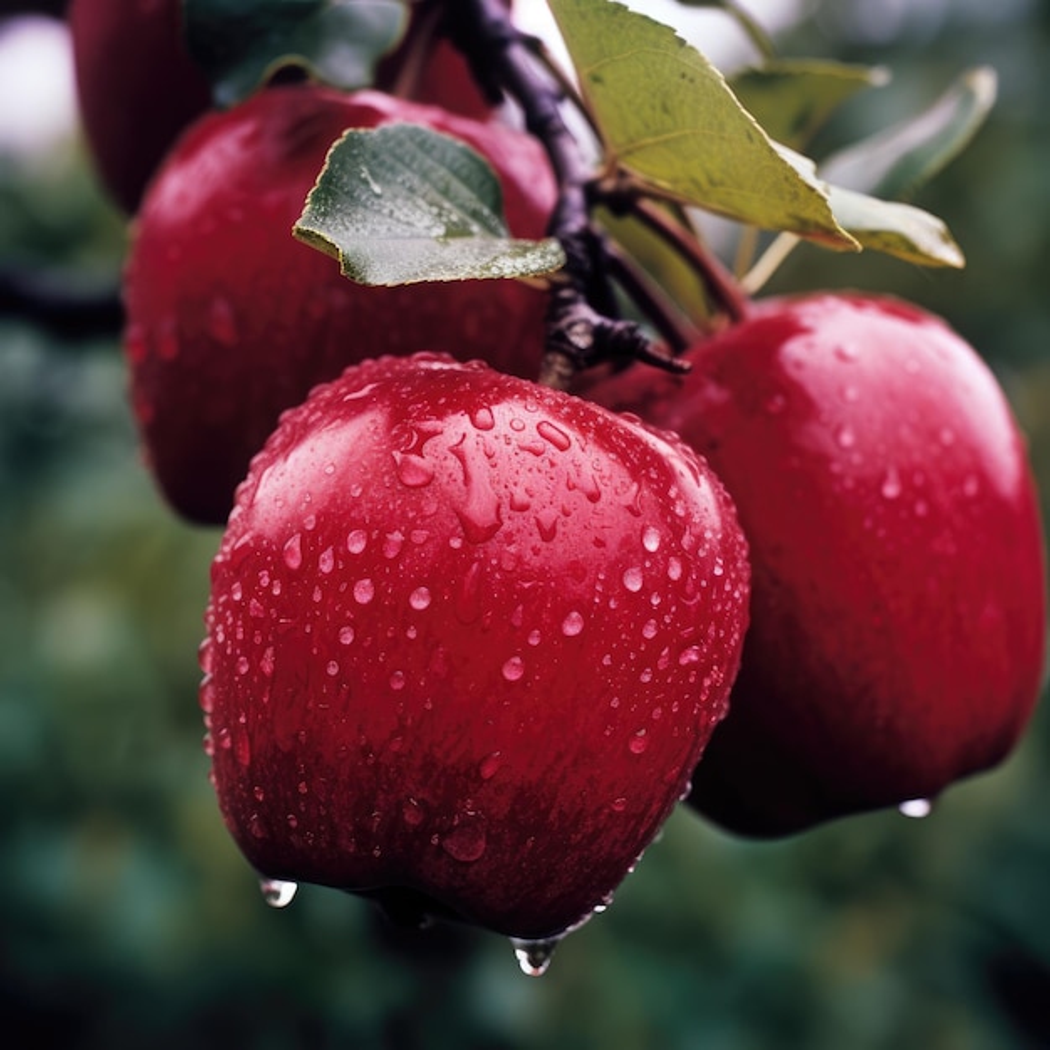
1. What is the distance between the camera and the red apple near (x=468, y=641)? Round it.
Looks like 28 cm.
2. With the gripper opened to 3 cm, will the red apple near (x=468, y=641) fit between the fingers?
no
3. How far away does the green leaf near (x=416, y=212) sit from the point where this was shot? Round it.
Roughly 30 cm.
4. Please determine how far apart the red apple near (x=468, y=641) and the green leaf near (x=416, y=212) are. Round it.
~6 cm
